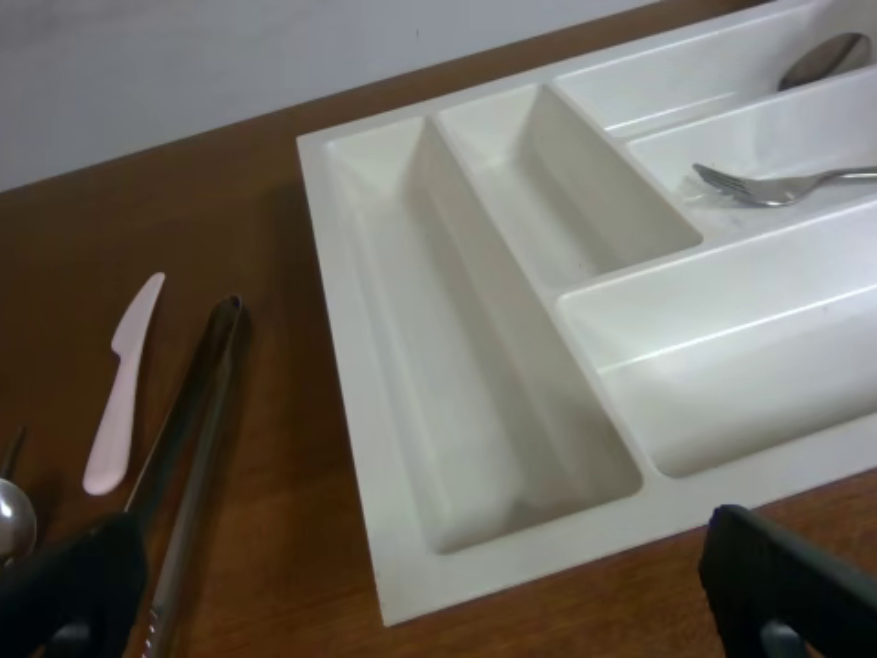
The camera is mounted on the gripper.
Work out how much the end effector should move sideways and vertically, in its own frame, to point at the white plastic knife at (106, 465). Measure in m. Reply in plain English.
To line the gripper up with the white plastic knife at (106, 465) in its own frame, it should move 0.159 meters to the left and 0.116 meters down.

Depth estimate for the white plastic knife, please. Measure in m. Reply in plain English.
The white plastic knife sits 0.292 meters from the camera.

